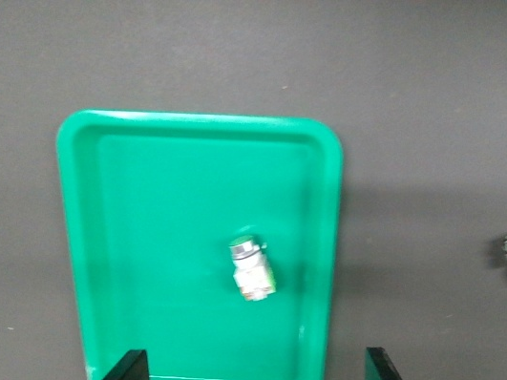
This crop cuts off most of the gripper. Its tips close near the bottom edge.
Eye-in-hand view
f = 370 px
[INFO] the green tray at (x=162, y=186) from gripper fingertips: 26 cm.
